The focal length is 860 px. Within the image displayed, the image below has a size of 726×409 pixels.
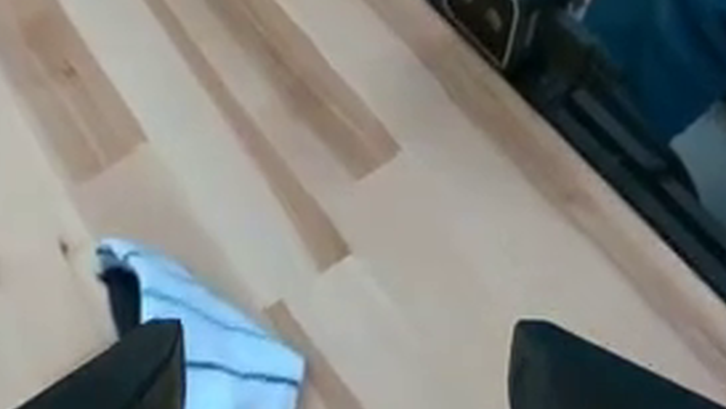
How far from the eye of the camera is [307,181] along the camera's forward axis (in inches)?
14.51

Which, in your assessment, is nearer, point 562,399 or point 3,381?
point 562,399

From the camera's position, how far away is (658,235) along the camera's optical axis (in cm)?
34.5

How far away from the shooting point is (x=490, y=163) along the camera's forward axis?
36.5 cm

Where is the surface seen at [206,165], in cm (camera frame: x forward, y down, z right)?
(37.6, -1.7, -7.0)

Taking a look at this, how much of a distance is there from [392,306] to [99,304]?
0.121 meters

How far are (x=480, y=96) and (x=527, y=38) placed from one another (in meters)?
0.036

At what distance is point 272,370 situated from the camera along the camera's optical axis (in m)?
0.315

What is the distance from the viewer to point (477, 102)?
1.244 feet

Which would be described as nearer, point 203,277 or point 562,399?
point 562,399

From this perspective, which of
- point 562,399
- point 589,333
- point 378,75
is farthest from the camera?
point 378,75

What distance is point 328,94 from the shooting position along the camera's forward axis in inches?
15.27

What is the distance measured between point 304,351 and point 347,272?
37 millimetres

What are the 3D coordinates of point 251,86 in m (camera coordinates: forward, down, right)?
(0.393, -0.054, -0.052)

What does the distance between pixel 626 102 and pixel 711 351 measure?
3.92 inches

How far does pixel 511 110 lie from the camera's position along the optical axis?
0.376 meters

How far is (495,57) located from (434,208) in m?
0.072

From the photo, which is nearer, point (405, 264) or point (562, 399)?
point (562, 399)

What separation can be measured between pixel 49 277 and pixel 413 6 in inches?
8.08

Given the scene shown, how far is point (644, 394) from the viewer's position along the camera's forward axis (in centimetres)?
8.5

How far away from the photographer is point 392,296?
34.2cm

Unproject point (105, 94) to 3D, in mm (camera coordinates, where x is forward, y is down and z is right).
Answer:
(398, -52, -123)

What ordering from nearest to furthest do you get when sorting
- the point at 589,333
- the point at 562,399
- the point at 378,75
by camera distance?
the point at 562,399 < the point at 589,333 < the point at 378,75
